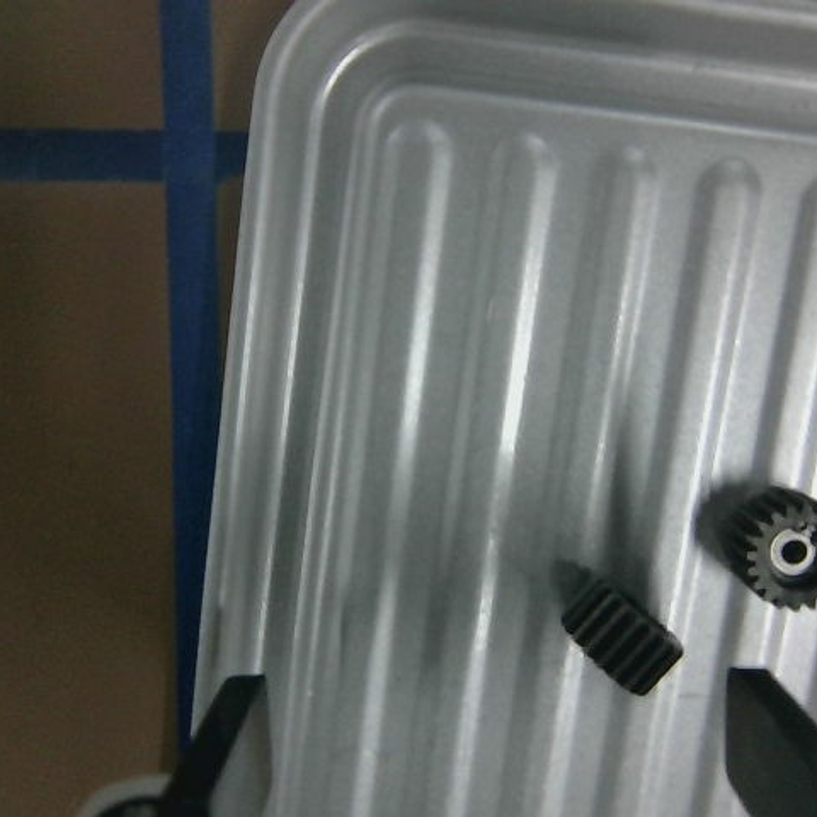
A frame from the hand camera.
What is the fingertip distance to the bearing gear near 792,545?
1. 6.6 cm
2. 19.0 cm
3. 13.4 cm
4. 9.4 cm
1
